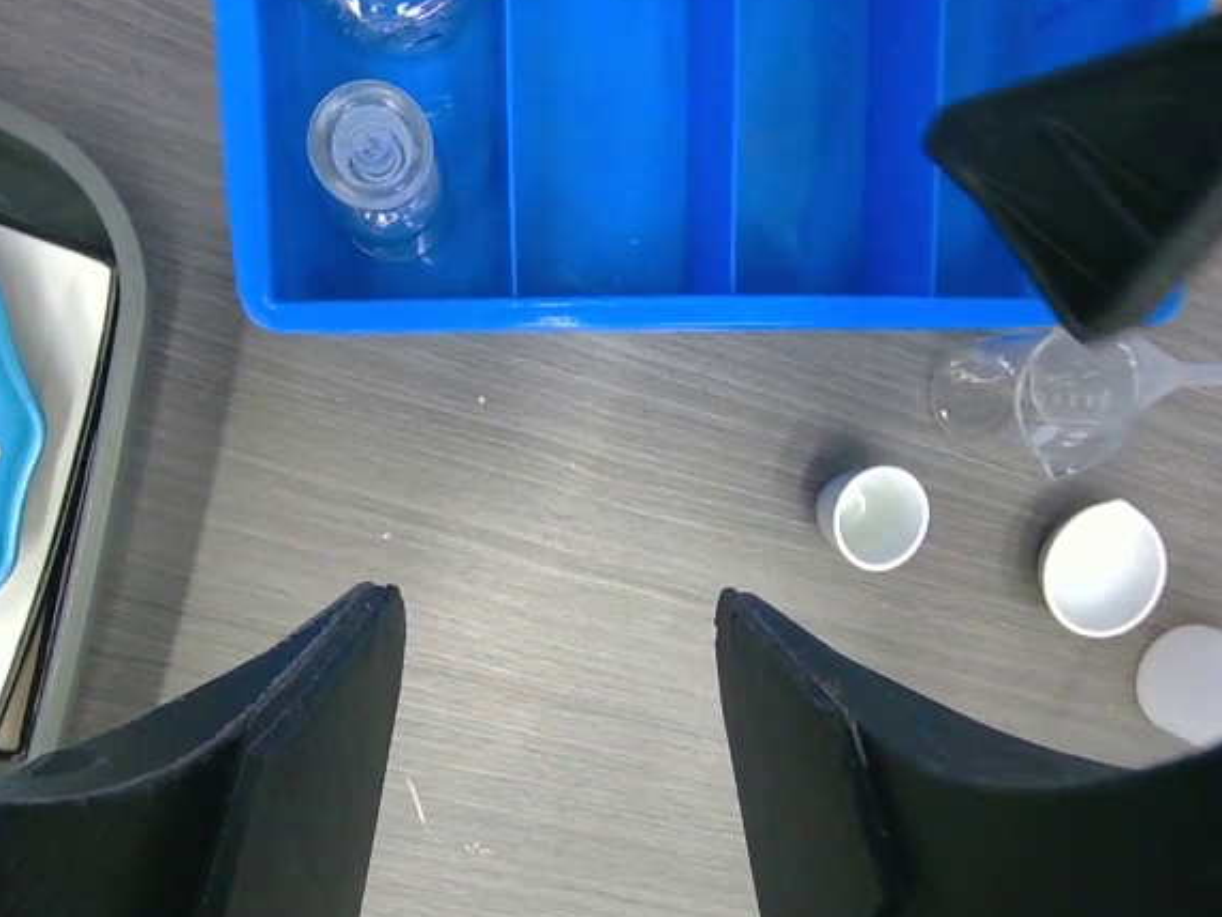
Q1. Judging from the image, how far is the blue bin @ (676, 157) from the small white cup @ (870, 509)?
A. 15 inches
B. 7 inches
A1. B

